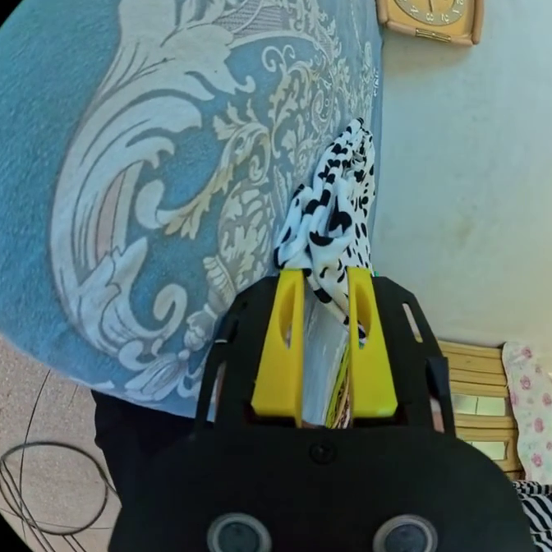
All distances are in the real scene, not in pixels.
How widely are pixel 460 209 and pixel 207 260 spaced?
143.7 centimetres

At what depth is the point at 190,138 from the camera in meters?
0.099

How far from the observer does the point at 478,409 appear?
1394 millimetres

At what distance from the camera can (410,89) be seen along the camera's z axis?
70.1 centimetres

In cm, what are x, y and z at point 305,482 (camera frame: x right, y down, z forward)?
(0.4, 4.8, 4.0)

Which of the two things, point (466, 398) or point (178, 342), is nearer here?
point (178, 342)

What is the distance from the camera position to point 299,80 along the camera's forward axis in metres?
0.174

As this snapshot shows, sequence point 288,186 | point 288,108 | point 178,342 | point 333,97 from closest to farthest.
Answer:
1. point 178,342
2. point 288,108
3. point 288,186
4. point 333,97

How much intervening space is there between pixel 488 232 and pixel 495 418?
6.111 feet

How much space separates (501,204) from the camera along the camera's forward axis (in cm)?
82.8

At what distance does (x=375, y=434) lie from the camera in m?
0.046

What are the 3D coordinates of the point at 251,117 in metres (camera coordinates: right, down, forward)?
(-0.021, -0.105, 0.134)

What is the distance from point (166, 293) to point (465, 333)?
264.5 cm

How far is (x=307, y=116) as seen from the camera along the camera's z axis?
224 mm

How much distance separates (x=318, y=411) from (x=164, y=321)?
67.3 centimetres

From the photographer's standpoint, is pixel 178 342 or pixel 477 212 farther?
pixel 477 212

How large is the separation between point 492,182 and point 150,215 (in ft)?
4.726

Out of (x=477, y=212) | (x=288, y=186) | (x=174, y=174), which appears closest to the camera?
(x=174, y=174)

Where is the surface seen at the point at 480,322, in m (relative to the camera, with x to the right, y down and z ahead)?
(1.910, 0.451, 1.568)

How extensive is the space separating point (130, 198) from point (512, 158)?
1.433m

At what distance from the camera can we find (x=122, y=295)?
0.297ft

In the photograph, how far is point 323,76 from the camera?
8.88 inches

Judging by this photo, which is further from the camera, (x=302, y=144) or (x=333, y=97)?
(x=333, y=97)
